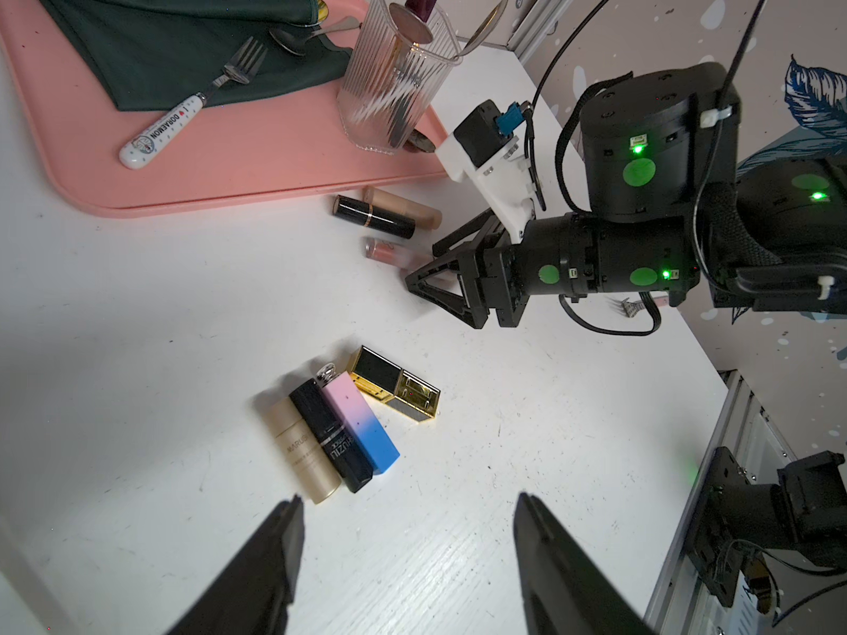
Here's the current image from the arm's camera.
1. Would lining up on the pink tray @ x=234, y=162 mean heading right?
no
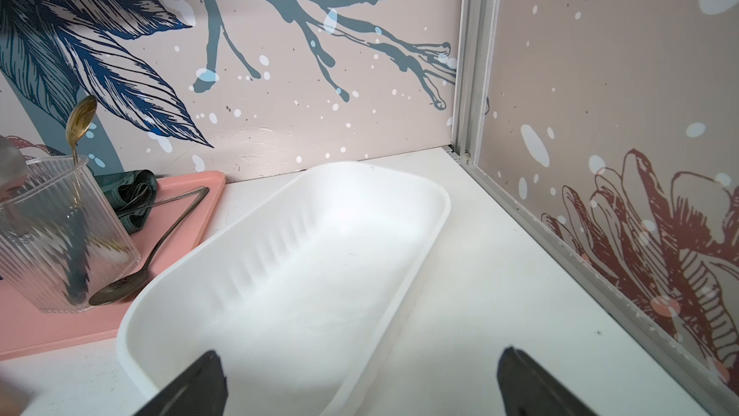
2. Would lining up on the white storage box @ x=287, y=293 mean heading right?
no
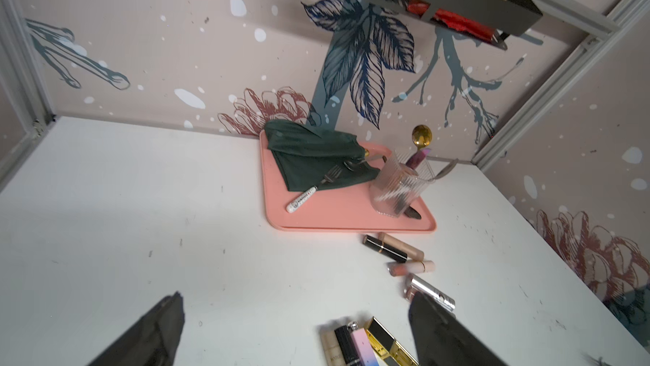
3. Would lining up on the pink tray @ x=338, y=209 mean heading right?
yes
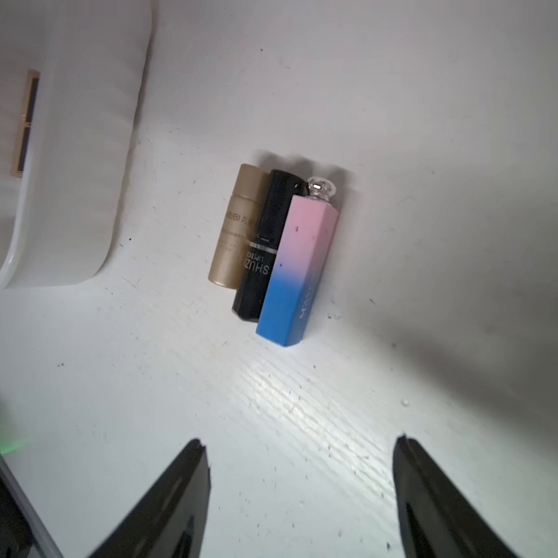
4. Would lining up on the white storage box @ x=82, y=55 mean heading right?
no
